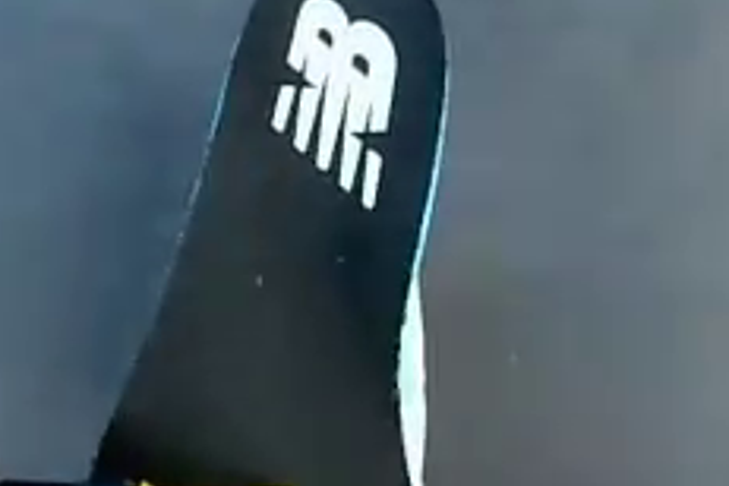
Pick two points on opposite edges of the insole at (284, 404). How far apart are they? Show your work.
True size: about 6.5 cm
Edges: (121, 400), (399, 408)
Size in pixels = sqrt((399 - 121)^2 + (408 - 400)^2) = 278 px
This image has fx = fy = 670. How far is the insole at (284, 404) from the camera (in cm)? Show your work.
Distance = focal length * true size / size in pixels = 670 * 6.5 / 278 = 15.7 cm
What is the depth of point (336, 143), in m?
0.165
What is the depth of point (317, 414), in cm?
15.3
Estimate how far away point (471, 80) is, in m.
0.399
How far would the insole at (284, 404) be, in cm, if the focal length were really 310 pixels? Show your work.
Distance = focal length * true size / size in pixels = 310 * 6.5 / 278 = 7.2 cm
